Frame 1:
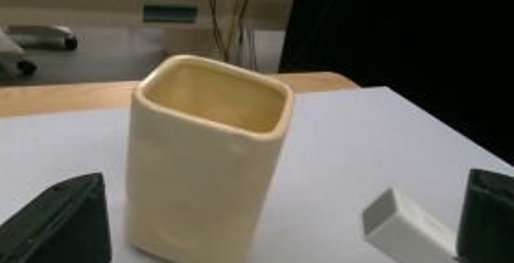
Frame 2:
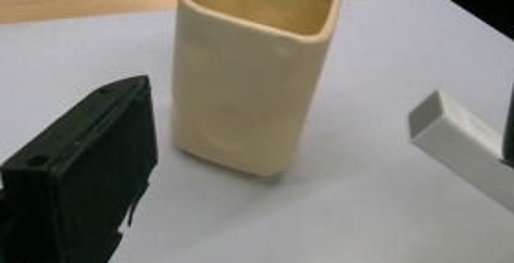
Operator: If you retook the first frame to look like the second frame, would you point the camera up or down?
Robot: down
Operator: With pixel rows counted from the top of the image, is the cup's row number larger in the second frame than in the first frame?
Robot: no
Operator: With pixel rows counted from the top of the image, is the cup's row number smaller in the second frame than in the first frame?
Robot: yes
